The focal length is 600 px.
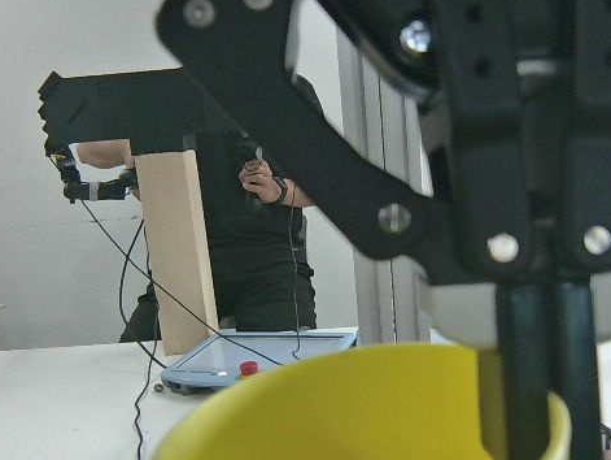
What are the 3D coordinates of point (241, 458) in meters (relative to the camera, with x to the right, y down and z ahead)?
(-0.013, 0.048, 0.128)

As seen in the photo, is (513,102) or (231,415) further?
(231,415)

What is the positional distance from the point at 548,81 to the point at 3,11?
272.0 cm

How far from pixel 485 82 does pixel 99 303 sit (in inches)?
104.22

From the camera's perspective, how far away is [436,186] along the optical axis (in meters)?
0.123

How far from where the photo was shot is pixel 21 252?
255.8 centimetres

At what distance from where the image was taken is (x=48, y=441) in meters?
0.909

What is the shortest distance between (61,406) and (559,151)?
1.064 metres

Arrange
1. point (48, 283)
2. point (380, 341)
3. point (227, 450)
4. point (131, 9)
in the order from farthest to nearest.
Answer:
point (48, 283) > point (131, 9) > point (380, 341) > point (227, 450)

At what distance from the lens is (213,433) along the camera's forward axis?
0.410ft

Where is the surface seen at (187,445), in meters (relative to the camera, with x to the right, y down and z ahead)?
(-0.023, 0.043, 0.120)

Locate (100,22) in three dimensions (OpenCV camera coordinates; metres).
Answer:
(-0.788, -0.797, 2.394)

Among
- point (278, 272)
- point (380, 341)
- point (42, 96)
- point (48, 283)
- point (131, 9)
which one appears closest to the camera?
point (380, 341)

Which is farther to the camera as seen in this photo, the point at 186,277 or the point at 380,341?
the point at 186,277

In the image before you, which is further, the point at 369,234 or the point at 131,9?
the point at 131,9

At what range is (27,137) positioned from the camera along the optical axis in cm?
248.0

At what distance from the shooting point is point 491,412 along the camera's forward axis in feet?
0.345

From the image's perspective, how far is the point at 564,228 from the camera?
0.368ft

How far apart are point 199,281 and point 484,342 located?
1096 mm

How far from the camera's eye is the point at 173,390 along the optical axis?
1.032m

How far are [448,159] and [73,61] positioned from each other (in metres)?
2.570

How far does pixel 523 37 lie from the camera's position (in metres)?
0.110
